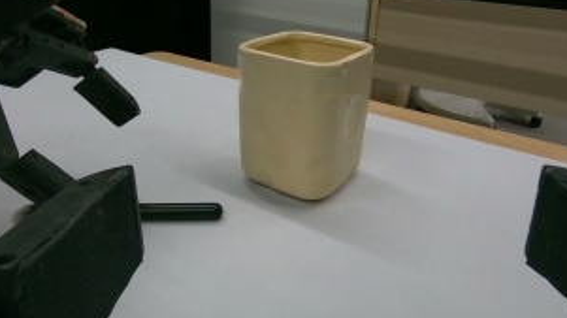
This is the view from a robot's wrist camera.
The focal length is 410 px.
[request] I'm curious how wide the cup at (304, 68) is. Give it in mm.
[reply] 95 millimeters.
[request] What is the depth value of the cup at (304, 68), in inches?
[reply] 10.1 inches.
